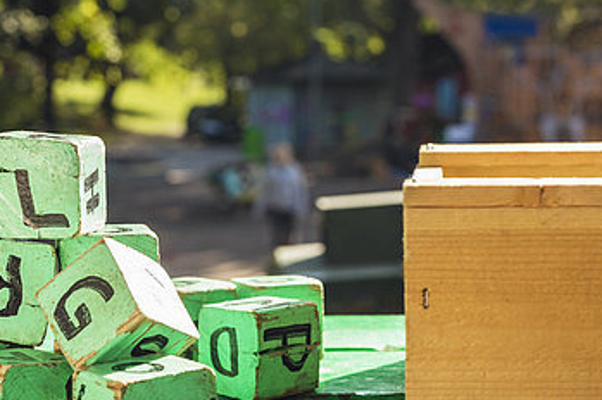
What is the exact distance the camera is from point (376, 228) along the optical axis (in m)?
22.1

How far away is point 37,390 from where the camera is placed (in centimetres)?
580

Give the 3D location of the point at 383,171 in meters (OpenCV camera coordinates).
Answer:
(2.02, -0.69, 66.61)

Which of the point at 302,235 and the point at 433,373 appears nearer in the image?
the point at 433,373

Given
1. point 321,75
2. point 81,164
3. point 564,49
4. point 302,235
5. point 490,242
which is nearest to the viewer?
point 490,242

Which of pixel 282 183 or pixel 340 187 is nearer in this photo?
pixel 282 183

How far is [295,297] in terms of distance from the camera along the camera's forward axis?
7.60m

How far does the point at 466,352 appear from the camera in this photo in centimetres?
524

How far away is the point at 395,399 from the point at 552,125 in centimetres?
4517

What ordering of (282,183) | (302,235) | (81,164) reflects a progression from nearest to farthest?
(81,164), (282,183), (302,235)

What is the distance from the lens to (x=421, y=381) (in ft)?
17.4

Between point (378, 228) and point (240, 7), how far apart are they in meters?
52.4

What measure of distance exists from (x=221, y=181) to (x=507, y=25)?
648cm

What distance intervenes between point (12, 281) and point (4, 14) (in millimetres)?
32063

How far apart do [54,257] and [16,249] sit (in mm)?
95

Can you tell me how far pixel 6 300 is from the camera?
6107 millimetres

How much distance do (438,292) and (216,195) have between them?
50.6 metres

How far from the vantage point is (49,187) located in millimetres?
6055

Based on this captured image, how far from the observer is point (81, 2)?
40992mm

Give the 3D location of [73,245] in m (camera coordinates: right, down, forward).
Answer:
(-0.51, 0.10, 6.12)

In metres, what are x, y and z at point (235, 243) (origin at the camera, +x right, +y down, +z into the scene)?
(-1.10, 0.74, 45.84)

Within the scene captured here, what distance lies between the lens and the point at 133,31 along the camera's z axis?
42.5 m

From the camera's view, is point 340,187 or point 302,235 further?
point 340,187
